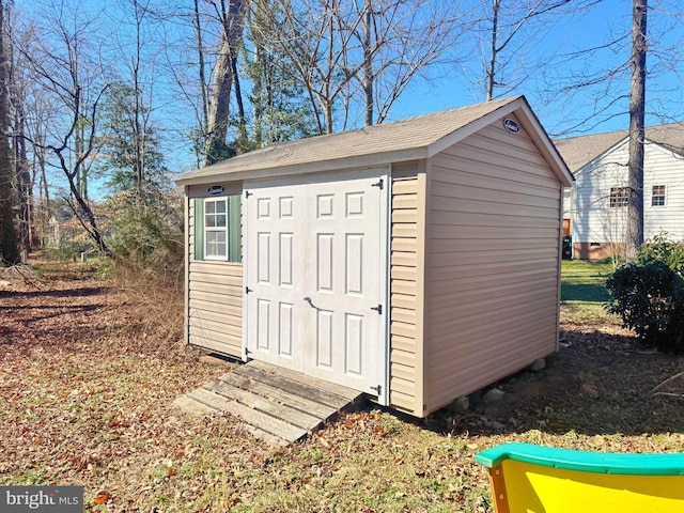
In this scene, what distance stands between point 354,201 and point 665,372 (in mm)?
5164

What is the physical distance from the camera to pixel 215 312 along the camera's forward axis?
6.78 meters

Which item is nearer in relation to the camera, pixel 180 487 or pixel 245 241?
pixel 180 487

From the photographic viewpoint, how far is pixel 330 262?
5.04m

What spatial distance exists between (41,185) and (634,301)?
852 inches

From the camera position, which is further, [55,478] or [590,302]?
[590,302]

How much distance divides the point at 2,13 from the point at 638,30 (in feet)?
60.2

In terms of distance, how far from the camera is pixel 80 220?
1215 cm

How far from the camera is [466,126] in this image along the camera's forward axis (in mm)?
4508

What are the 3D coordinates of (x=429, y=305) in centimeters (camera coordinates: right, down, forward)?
(86, 48, 429)

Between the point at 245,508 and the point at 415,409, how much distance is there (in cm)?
183

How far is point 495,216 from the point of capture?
523 centimetres

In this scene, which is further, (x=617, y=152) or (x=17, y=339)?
(x=617, y=152)

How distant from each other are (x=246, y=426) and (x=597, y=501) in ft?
11.4

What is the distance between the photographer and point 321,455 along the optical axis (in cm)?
395

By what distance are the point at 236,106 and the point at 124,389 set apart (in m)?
11.9

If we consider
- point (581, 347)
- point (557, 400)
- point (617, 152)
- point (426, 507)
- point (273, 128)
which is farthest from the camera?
point (617, 152)

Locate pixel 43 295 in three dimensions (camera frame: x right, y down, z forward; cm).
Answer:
(-814, 106, 1185)

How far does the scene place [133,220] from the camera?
395 inches

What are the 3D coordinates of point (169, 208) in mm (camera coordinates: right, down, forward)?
(-4426, -1220, 11156)

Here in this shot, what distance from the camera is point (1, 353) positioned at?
719cm

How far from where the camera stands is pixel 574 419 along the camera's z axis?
4.90 m

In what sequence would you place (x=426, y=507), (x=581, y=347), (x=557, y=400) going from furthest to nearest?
(x=581, y=347) > (x=557, y=400) > (x=426, y=507)
